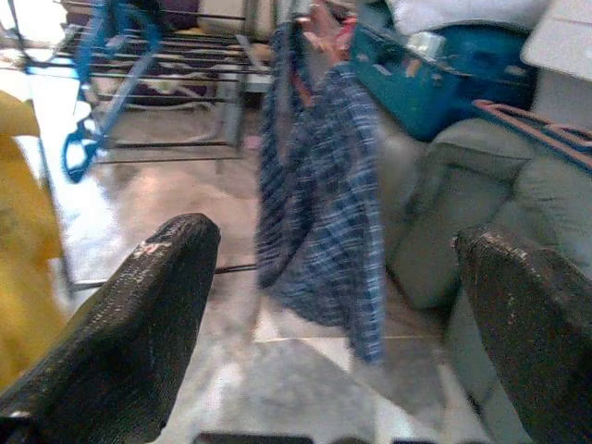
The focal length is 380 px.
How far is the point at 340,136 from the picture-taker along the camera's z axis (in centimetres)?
40.1

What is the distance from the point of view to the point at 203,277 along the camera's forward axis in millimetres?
89

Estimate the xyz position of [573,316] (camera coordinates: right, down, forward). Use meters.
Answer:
(0.047, 0.017, 0.063)

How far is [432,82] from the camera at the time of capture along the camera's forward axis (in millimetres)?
857

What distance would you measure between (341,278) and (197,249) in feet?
1.236

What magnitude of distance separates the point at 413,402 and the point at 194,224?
914 mm

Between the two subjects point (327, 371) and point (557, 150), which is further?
point (327, 371)

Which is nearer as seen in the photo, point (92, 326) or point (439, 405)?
point (92, 326)

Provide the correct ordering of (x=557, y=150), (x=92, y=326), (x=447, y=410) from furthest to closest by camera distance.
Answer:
(x=447, y=410) → (x=557, y=150) → (x=92, y=326)

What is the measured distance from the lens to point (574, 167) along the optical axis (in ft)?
1.907

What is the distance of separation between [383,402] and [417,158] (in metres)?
0.566

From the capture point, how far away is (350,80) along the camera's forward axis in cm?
37.8

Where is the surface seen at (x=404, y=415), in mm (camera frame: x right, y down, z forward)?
(237, 436, 823)

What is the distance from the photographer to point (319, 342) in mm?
942

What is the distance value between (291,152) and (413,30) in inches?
20.83

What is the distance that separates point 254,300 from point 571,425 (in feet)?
3.243

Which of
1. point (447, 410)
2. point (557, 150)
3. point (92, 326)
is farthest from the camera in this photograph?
point (447, 410)

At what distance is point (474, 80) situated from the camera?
81.4cm

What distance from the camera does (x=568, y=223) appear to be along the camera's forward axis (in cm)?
55.4

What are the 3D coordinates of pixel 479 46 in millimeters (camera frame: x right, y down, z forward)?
(385, -362, 787)

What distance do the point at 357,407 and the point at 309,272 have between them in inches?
20.53

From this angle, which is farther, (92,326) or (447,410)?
(447,410)

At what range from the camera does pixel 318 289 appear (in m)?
0.467
